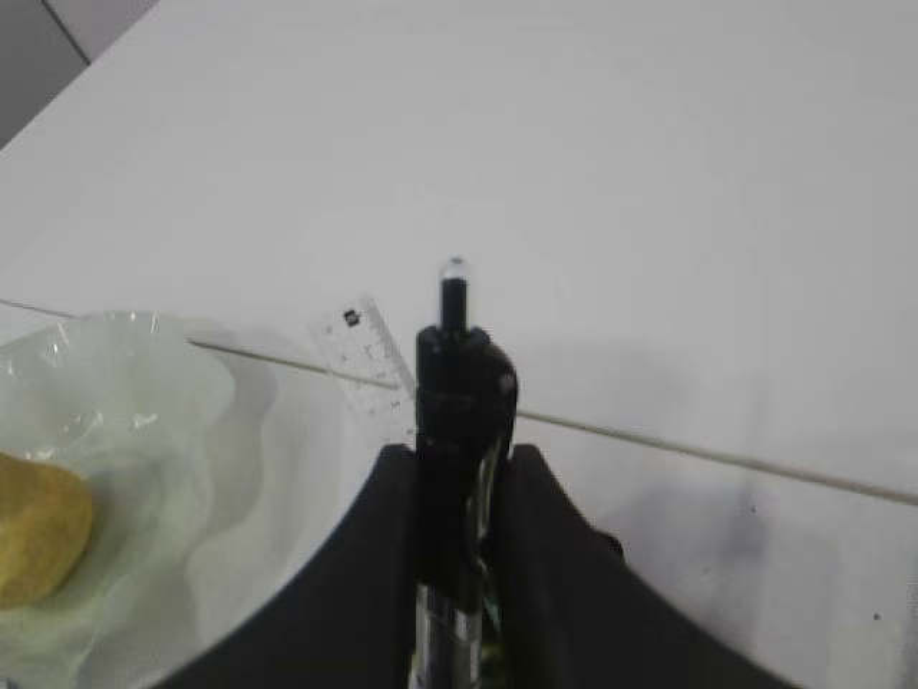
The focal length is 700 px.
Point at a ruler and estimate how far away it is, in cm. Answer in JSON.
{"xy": [352, 338], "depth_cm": 44.9}
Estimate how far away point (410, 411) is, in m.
0.401
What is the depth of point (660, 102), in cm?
51.4
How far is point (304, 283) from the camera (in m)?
0.492
